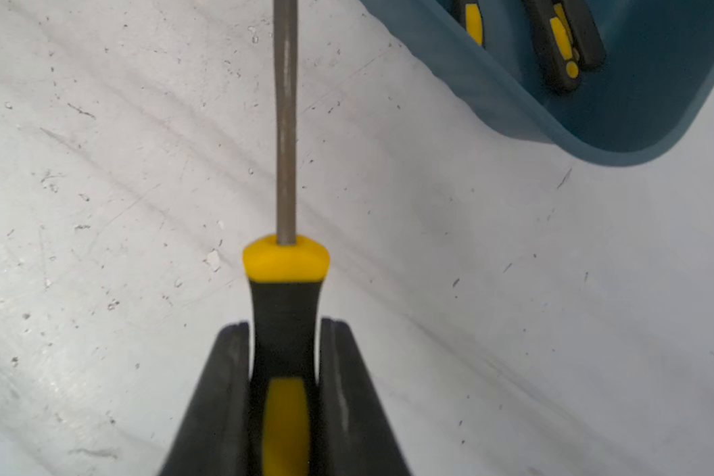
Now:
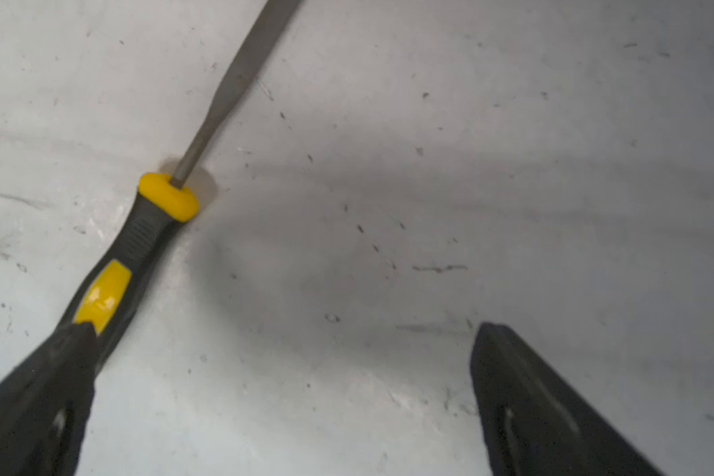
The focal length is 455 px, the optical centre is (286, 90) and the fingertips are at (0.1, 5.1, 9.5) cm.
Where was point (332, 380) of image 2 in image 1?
out of view
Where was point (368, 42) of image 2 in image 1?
out of view
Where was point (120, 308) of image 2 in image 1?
out of view
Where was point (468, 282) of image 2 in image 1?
[92, 126]
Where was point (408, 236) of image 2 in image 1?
[74, 87]
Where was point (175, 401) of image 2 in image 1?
out of view
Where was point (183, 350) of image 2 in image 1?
out of view
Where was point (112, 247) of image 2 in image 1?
out of view
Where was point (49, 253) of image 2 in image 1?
out of view
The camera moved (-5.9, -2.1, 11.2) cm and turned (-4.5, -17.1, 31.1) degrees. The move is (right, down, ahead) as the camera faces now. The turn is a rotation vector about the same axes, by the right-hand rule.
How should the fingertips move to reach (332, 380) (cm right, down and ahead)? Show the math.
Same point in image 1: out of view, so can't triangulate
Depth ≈ 12.3 cm
Right of the camera ≈ 1.3 cm
Down from the camera ≈ 7.3 cm
Offset = (right, down, depth) − fingertips = (1.3, 7.3, 12.3) − (0.1, 5.1, 9.5) = (1.2, 2.2, 2.8) cm
Would closing now pinch that exact spot? no
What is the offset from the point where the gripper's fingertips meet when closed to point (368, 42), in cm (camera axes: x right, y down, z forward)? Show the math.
Same point in image 1: out of view, so can't triangulate
Depth ≈ 12.5 cm
Right of the camera = (x − centre x) × depth ÷ focal length = (368 − 286) × 12.5 ÷ 455 = 2.3 cm
Down from the camera = (y − centre y) × depth ÷ focal length = (42 − 90) × 12.5 ÷ 455 = -1.3 cm
Offset = (right, down, depth) − fingertips = (2.3, -1.3, 12.5) − (0.1, 5.1, 9.5) = (2.2, -6.4, 3.0) cm
Would closing now pinch that exact spot? no
